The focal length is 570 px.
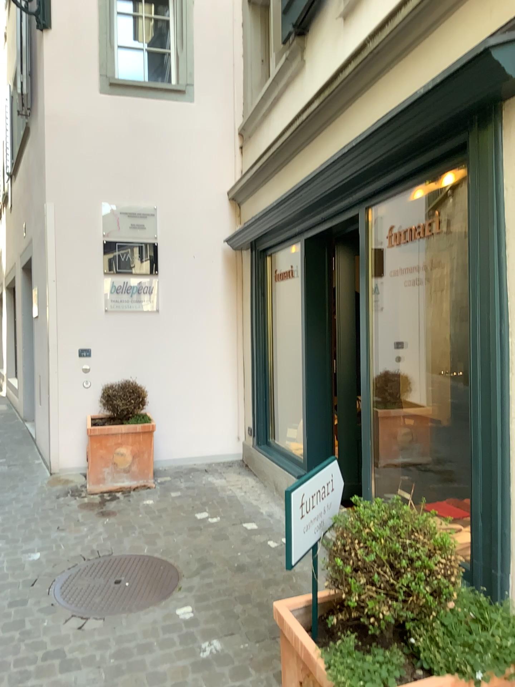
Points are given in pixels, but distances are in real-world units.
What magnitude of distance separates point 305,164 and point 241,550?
2.55 m

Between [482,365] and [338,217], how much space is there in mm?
1718

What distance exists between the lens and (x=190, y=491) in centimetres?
473

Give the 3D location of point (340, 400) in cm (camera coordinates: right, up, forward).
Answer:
(62, -44, 430)

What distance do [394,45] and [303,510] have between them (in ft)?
6.76

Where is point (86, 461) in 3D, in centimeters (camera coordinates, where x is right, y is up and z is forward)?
(-146, -102, 484)

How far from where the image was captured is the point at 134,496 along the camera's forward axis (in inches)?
181

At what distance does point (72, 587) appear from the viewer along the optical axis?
3180 mm

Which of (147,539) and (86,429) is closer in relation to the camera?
(147,539)

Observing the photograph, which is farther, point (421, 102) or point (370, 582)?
point (421, 102)

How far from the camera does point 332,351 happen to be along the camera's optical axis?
14.2 ft

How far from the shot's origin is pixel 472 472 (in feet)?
7.07

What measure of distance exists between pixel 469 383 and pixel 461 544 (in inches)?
26.5

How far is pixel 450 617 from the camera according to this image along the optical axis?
1626 millimetres

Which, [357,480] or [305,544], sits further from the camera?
[357,480]

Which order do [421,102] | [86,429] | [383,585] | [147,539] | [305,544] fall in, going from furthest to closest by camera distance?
[86,429]
[147,539]
[421,102]
[305,544]
[383,585]

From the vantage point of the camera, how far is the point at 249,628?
2729 millimetres

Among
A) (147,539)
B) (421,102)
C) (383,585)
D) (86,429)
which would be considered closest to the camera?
(383,585)

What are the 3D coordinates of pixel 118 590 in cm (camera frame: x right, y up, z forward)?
(-77, -137, 314)

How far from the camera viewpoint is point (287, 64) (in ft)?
14.2

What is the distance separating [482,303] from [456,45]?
102cm

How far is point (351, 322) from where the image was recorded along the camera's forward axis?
418 cm

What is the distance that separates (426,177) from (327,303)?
172 cm
